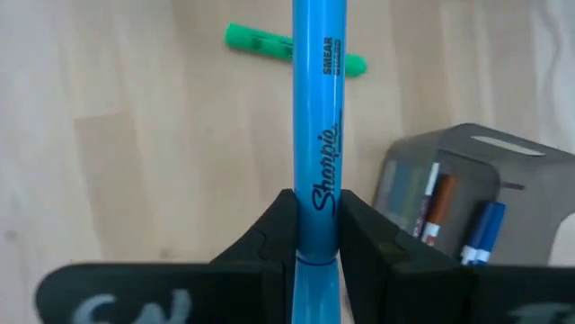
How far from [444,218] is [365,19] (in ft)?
0.653

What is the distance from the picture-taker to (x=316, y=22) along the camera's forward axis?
0.290 ft

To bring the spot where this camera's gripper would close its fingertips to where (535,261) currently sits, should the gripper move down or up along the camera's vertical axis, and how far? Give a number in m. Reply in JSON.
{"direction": "down", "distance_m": 0.062}

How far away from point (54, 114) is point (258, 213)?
0.601ft

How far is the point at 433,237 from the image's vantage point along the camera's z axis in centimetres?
26.6

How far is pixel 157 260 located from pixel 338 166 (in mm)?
217

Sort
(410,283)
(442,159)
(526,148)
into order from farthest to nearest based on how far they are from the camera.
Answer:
(442,159) → (526,148) → (410,283)

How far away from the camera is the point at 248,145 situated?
25.3cm

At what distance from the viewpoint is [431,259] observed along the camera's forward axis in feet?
0.201

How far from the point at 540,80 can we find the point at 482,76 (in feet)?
0.210

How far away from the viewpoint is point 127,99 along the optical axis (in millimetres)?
238

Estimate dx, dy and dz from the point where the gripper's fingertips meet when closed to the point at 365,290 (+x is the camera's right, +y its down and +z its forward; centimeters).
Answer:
(1.0, 1.4, -3.5)

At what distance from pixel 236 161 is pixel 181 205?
6.0 cm

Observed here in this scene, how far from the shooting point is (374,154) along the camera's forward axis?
0.269 m

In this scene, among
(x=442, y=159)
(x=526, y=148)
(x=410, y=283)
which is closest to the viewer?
(x=410, y=283)

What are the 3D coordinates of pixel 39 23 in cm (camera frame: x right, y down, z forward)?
(-19.2, -10.8, 22.6)

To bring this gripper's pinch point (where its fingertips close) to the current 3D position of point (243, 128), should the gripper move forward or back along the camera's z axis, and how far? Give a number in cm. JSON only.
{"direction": "forward", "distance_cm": 14.3}

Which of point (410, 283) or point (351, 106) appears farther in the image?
point (351, 106)

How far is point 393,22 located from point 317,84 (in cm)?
22.0

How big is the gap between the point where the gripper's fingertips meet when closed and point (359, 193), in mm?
170

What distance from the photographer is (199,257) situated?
0.832 feet

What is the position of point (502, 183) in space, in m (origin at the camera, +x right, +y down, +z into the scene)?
(0.211, 0.020, 0.282)

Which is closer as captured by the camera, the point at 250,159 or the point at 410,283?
the point at 410,283

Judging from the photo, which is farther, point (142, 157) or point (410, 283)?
point (142, 157)

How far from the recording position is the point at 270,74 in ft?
0.826

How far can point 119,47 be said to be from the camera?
9.24 inches

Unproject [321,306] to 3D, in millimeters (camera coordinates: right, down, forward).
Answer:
(12, 47, 95)
